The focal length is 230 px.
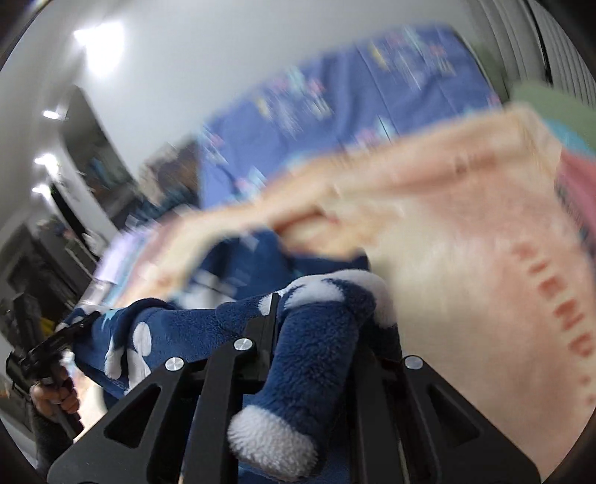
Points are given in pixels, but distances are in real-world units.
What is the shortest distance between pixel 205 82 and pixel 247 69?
0.27 meters

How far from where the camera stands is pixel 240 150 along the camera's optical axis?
102.5 centimetres

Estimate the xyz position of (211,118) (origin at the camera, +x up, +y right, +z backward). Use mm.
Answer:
(674, -460, -1051)

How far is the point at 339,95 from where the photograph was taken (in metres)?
0.80

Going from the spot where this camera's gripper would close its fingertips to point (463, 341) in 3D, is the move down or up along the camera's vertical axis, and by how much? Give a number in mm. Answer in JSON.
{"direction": "down", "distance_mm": 42}

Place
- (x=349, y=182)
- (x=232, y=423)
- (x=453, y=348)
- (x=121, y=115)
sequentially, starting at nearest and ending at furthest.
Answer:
(x=232, y=423) < (x=453, y=348) < (x=349, y=182) < (x=121, y=115)

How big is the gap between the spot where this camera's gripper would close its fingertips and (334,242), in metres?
0.19

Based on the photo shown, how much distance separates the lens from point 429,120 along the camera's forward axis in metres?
0.67

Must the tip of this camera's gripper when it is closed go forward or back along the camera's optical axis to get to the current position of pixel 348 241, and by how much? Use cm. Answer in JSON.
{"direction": "forward", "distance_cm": 16.9}

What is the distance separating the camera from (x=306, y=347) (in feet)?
0.22

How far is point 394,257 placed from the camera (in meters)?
0.24

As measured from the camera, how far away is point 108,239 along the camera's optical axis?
2.46 metres

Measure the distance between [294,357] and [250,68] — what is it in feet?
4.15

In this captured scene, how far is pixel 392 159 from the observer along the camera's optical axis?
48.8 cm

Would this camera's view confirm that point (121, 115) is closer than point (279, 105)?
No

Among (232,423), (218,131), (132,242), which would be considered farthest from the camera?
(218,131)

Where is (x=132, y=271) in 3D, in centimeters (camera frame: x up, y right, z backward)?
(-11.4, -64.0, -72.5)

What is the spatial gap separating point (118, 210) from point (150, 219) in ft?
7.29

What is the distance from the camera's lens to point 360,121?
79.8cm

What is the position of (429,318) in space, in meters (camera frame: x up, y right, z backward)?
(-0.065, 0.116, -0.166)

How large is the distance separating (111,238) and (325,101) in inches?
127.26

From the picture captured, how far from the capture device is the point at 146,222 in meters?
1.07

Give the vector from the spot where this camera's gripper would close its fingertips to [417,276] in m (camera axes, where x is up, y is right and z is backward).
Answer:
(0.003, 0.120, -0.074)

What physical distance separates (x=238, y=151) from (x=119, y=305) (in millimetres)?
860

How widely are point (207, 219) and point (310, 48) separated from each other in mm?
915

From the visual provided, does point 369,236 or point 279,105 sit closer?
point 369,236

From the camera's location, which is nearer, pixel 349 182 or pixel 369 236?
pixel 369 236
